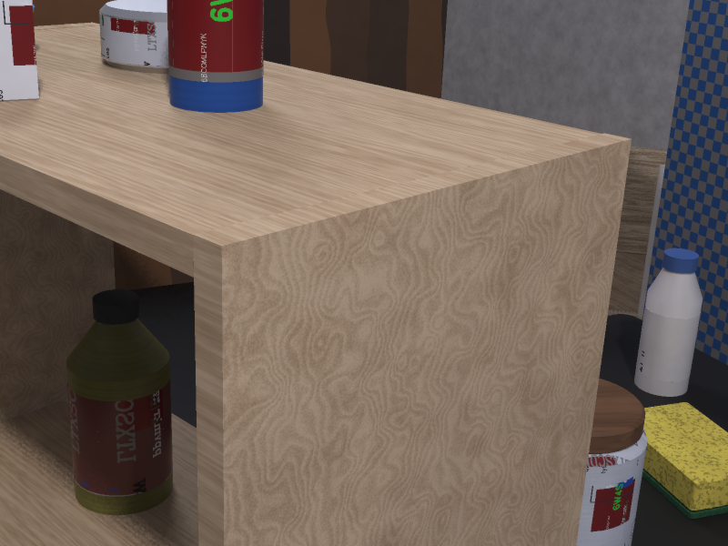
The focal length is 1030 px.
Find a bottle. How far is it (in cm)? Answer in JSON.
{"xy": [120, 410], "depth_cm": 67.6}
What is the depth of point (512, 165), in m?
0.433
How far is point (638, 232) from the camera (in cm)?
232.1
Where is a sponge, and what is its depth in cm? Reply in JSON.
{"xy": [687, 459], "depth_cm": 76.9}
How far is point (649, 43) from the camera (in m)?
4.082
